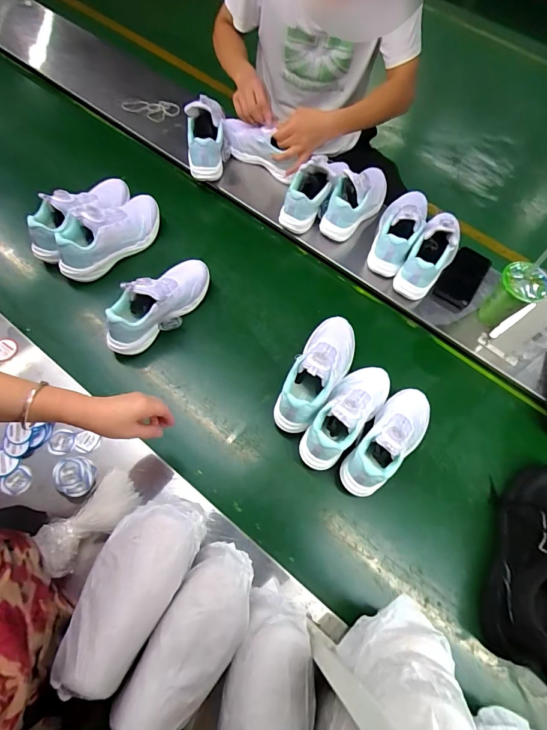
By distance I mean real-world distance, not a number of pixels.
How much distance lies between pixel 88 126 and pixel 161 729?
1343mm

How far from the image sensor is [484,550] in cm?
67.6

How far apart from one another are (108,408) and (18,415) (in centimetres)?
10.2

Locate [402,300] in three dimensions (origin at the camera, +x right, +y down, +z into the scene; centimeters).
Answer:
(28.9, -14.5, 86.5)

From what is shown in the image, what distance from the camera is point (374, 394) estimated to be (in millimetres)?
714

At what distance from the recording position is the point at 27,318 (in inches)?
31.70

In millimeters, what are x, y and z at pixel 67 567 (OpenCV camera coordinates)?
(-302, 297, 570)

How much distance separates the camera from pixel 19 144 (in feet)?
3.91

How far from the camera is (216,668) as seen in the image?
0.47m

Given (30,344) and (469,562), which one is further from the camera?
(30,344)

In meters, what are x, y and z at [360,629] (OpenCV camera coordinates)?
(0.128, 0.387, 0.568)

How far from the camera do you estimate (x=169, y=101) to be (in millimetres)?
1090

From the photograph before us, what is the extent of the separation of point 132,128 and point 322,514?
1.11m

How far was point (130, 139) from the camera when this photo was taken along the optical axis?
1.07m

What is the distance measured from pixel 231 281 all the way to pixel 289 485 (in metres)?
0.45

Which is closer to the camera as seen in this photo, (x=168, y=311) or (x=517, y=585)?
(x=517, y=585)

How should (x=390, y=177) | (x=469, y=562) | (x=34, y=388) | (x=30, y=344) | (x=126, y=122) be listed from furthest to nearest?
(x=390, y=177) > (x=126, y=122) > (x=30, y=344) > (x=469, y=562) > (x=34, y=388)

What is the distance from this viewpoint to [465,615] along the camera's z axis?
24.91 inches

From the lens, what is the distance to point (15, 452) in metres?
0.67

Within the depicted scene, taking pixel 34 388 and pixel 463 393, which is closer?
pixel 34 388

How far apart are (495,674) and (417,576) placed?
0.543ft

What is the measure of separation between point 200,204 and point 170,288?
0.35 m

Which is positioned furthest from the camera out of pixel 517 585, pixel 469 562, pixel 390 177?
pixel 390 177
